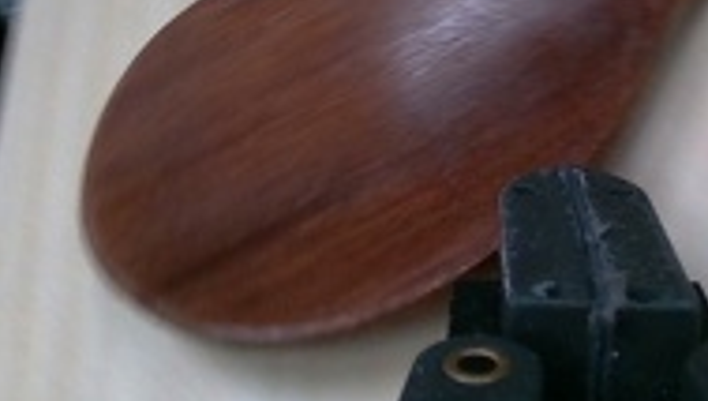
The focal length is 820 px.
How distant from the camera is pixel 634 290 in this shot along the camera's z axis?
7.0 centimetres

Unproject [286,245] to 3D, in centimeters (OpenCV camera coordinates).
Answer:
(-0.8, 0.5, 10.2)

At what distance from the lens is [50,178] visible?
0.150 metres

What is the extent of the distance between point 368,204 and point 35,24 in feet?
0.335

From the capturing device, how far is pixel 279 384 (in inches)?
3.90

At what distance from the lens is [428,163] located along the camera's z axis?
0.339 ft

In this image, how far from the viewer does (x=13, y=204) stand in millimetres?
150

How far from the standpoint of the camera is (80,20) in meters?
0.168

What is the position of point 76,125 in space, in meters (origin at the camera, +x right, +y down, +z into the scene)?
(-0.049, -0.014, 0.155)

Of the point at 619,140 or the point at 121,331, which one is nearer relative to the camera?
the point at 619,140

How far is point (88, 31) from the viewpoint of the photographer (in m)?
0.166

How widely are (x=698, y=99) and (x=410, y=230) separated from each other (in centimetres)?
4.3

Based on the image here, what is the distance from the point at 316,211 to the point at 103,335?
0.151 feet

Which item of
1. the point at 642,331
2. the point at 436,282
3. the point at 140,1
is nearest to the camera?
the point at 642,331

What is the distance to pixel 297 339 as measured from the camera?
0.096 m

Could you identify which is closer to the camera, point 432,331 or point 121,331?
point 432,331

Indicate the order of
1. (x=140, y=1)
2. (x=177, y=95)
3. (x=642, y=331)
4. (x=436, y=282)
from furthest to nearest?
(x=140, y=1)
(x=177, y=95)
(x=436, y=282)
(x=642, y=331)

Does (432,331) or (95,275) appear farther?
(95,275)

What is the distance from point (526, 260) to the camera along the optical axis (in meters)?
0.077

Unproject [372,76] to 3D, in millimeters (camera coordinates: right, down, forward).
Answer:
(3, -18, 117)

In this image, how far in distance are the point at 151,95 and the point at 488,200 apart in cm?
5.9

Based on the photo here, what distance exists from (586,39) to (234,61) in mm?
54
